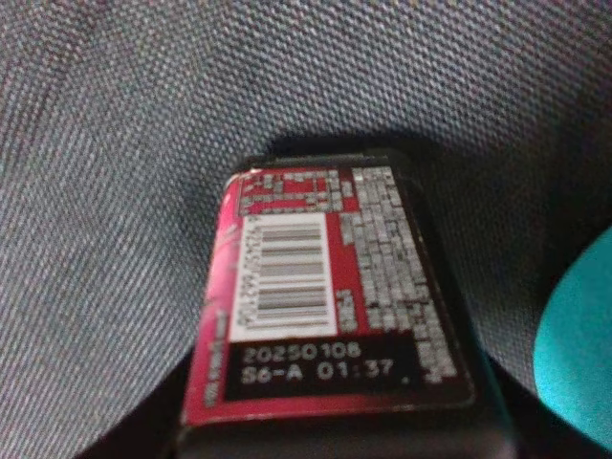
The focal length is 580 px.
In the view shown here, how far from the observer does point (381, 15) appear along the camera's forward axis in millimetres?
127

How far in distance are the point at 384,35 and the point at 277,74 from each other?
2.5 centimetres

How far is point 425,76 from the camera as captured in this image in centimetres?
13.3

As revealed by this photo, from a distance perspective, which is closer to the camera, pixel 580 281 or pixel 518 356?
pixel 580 281

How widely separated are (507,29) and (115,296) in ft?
0.40

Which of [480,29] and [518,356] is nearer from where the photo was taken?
[480,29]

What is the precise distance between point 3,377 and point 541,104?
0.562 ft

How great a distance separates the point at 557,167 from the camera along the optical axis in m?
0.14

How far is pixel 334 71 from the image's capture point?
133mm

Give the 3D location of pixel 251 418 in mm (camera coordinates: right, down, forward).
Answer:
(-8, 25, 78)

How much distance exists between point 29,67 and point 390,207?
8.8 centimetres

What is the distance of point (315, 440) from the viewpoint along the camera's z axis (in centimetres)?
7.6

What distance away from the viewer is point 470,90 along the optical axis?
13.4cm

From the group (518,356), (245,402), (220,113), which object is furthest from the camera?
(518,356)

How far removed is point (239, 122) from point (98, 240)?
0.168 feet

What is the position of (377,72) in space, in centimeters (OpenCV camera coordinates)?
(1.5, -3.7, 13.3)

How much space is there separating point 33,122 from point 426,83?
3.68 inches

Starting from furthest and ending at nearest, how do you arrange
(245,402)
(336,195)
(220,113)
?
(220,113), (336,195), (245,402)

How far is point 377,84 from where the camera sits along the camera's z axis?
13.4 cm

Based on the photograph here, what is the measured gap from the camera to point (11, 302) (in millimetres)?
166

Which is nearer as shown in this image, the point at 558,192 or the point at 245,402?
the point at 245,402

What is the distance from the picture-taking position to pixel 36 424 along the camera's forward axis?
0.19 m

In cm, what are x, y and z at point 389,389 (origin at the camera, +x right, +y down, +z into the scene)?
(1.1, 2.2, 8.1)
